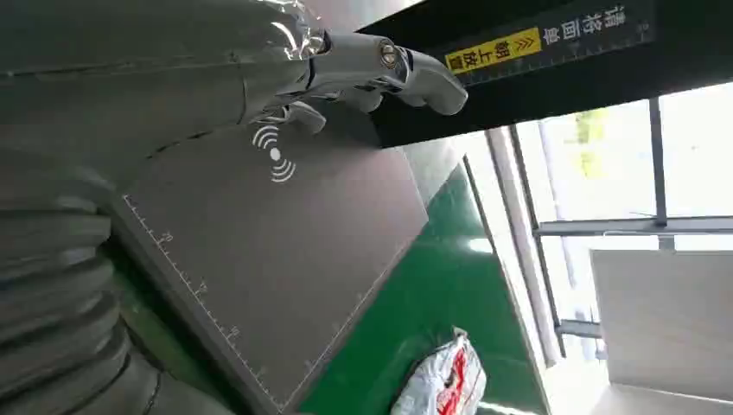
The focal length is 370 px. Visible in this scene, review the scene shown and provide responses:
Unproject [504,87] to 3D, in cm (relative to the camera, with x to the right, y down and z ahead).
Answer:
(13.3, -12.3, 37.3)

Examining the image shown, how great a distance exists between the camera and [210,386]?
30.0cm

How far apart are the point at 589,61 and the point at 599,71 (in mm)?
12

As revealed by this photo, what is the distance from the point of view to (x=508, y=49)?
1.158 feet

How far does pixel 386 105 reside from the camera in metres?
0.459

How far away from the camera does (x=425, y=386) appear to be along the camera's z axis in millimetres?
553

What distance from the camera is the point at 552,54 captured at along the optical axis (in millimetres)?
336

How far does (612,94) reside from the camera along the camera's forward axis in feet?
1.072

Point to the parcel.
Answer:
(442, 380)

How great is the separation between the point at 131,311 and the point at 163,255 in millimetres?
43

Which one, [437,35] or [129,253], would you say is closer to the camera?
[129,253]

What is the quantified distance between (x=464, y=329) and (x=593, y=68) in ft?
1.827

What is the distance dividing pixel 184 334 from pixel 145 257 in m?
0.071

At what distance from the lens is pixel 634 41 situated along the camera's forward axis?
11.87 inches

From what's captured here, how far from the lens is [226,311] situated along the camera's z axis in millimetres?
302

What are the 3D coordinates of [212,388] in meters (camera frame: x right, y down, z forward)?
(-0.132, 0.147, 0.301)

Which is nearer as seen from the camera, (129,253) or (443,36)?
(129,253)
